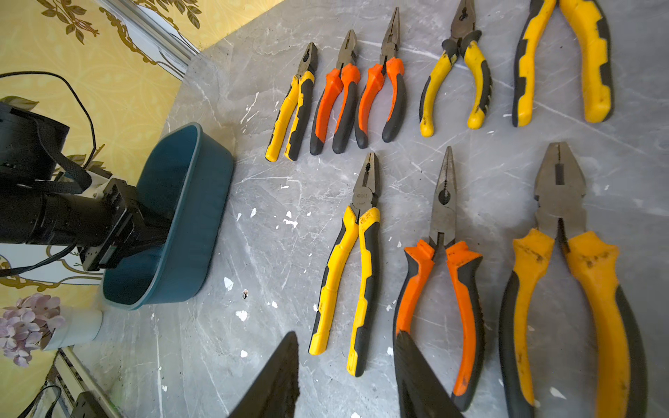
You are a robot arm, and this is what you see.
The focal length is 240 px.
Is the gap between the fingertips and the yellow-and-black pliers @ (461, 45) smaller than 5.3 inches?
no

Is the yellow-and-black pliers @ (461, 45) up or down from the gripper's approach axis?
up

